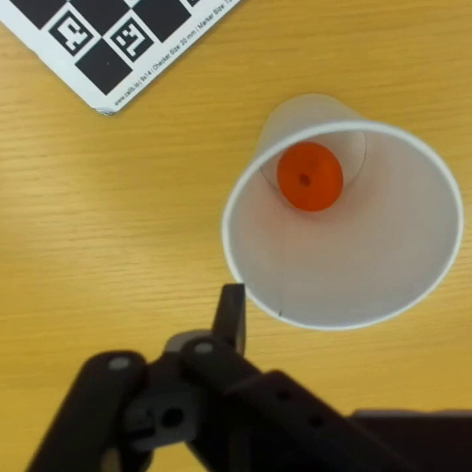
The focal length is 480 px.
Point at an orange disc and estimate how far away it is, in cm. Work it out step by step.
Position in the image: (315, 182)
Endpoints: (278, 184), (341, 168)
Size in pixels = √((341 − 278)² + (184 − 168)²) = 65 px
Actual size ≈ 3.6 cm
Depth = focal length × actual size / size in pixels = 480 × 3.6 / 65 = 26.6 cm
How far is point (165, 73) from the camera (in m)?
0.25
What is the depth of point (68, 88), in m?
0.25
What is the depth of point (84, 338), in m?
0.33
